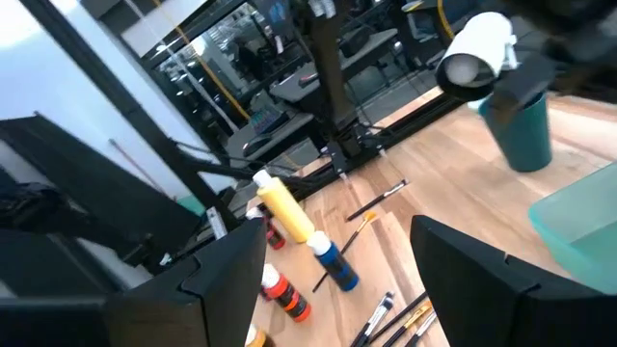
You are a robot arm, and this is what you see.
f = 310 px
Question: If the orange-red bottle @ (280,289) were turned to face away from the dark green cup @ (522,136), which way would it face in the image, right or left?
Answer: Left.

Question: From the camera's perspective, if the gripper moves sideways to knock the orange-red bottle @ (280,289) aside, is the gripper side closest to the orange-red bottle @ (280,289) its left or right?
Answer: Left.

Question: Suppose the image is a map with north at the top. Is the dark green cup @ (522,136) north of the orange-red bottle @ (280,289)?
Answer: Yes.

